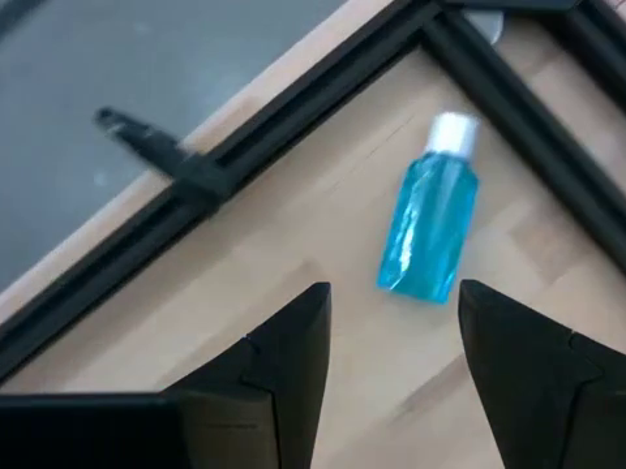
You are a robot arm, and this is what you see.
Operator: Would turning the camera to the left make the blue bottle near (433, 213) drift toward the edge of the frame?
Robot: Yes
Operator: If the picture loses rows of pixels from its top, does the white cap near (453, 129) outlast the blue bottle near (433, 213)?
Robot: No
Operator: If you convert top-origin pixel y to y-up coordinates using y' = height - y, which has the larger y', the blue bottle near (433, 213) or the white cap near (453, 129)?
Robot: The white cap
